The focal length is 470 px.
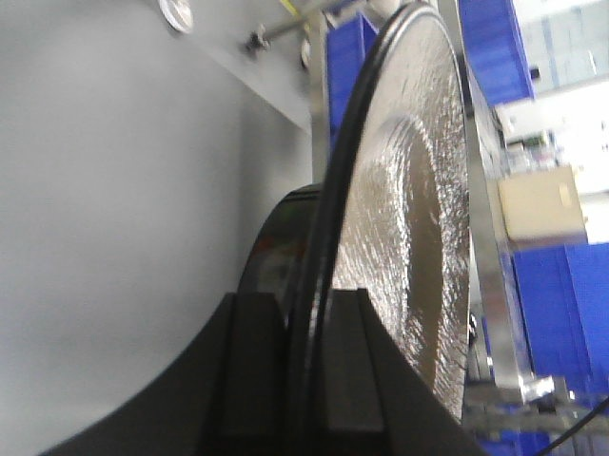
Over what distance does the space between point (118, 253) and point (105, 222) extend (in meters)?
0.093

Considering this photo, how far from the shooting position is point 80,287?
45.46 inches

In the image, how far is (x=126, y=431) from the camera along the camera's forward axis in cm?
6.5

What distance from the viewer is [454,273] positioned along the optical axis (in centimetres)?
26.0

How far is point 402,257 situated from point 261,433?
0.162 metres

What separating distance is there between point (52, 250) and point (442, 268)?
1085mm

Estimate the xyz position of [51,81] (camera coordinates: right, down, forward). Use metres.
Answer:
(-0.606, -0.319, 1.195)

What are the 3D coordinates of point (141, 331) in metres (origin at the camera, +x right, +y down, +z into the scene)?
(-0.414, 0.338, 1.294)

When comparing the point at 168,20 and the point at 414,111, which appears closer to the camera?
the point at 414,111

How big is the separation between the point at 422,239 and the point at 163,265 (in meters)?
1.271

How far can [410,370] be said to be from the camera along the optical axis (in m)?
0.085

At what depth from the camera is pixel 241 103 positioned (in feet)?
6.445

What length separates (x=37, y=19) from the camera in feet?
3.954

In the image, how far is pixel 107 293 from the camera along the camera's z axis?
4.010 feet

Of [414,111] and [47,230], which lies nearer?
[414,111]

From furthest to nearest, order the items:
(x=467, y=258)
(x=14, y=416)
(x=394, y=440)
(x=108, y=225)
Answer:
(x=108, y=225)
(x=14, y=416)
(x=467, y=258)
(x=394, y=440)

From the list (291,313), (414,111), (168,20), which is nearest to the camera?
(291,313)

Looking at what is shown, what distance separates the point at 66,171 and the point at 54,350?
0.428m

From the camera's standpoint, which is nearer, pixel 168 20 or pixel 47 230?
pixel 47 230

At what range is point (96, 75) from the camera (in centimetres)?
132.8

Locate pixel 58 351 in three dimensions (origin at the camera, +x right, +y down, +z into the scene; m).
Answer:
(-0.535, 0.330, 1.086)

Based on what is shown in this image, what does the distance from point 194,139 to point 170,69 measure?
249mm

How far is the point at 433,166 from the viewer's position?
0.801 feet
